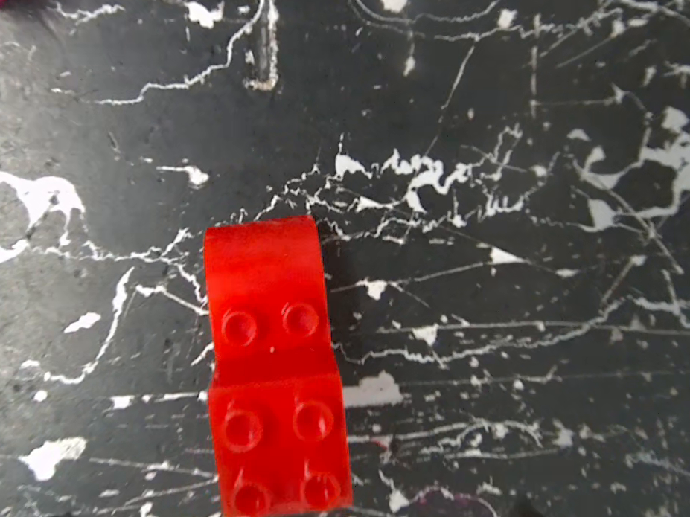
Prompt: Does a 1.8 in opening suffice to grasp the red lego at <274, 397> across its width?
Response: yep

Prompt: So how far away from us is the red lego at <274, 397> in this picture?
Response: 4.7 in

